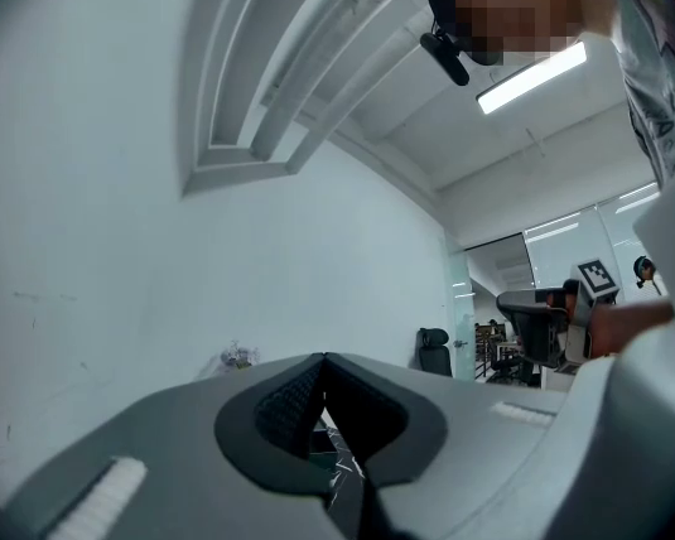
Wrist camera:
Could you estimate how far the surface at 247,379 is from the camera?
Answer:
Roughly 2.9in.
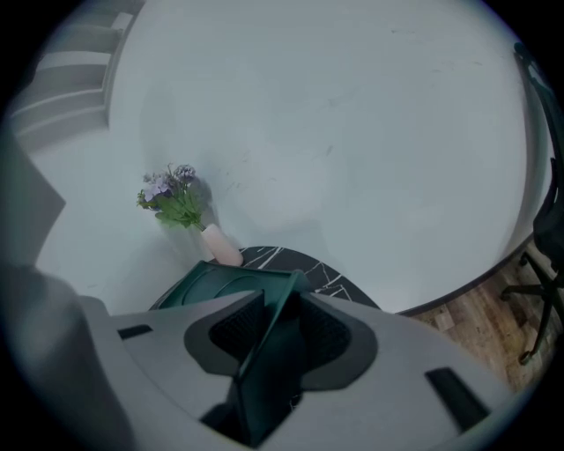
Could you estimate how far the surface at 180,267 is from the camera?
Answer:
Roughly 22.5in.
